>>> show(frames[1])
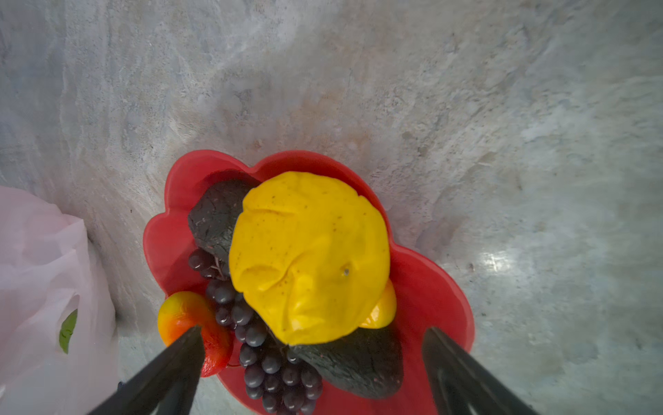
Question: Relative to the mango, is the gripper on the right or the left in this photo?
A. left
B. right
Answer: B

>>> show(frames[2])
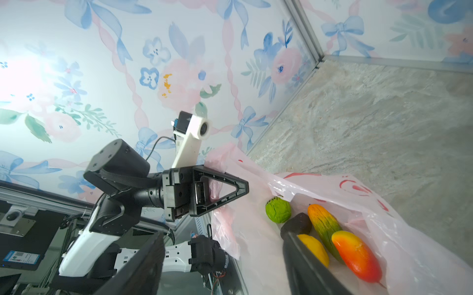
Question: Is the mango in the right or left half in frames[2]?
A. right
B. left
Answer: A

